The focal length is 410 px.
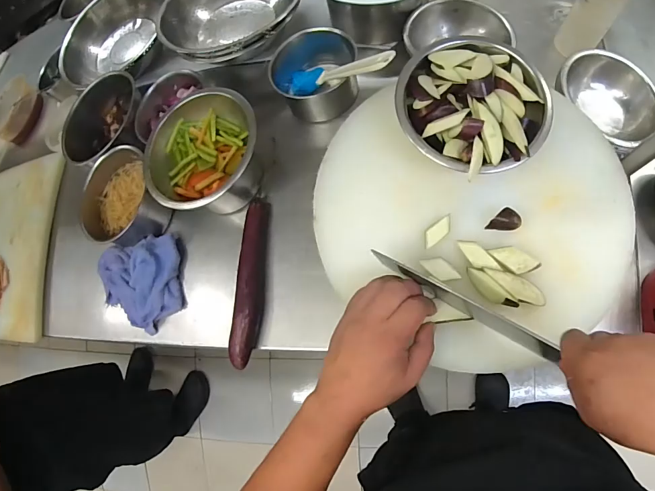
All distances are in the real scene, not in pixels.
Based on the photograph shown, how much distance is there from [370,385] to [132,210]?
17.35 inches

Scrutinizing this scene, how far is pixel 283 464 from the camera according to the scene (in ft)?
1.063

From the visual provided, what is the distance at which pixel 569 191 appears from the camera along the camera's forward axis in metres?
0.389

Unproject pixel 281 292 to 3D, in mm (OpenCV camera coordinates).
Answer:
(-62, 60, 545)

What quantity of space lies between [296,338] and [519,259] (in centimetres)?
29.2

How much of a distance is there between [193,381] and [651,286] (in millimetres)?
1346

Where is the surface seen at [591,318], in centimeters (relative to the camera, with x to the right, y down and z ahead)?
(26.9, 7.2, 35.7)

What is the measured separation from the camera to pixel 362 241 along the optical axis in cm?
41.4

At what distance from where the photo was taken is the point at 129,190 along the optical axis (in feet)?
1.850

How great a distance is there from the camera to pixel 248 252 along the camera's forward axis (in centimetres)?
53.1

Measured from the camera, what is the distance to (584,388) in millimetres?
224

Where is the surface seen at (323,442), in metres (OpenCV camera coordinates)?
(-0.010, 0.164, 0.324)

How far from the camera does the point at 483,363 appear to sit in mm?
404

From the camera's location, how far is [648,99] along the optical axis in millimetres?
425

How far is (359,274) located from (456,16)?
1.366 feet

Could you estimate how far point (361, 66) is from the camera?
0.466 meters
